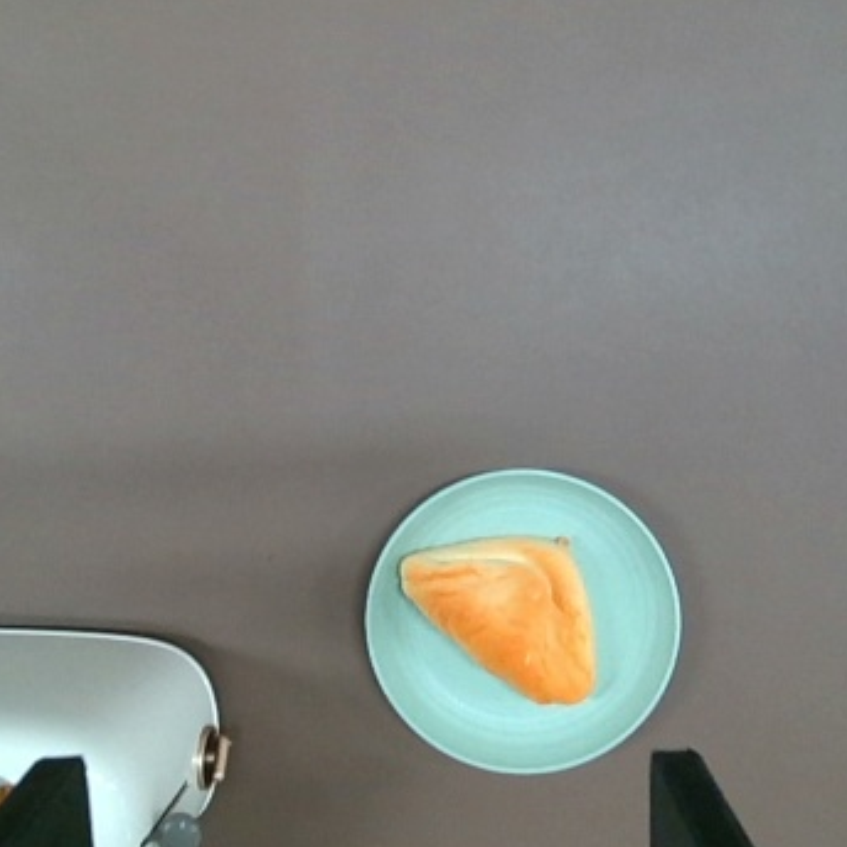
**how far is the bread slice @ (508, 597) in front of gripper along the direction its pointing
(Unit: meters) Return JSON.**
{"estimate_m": 0.417}

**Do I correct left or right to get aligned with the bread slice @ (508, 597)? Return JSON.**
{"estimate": "right"}

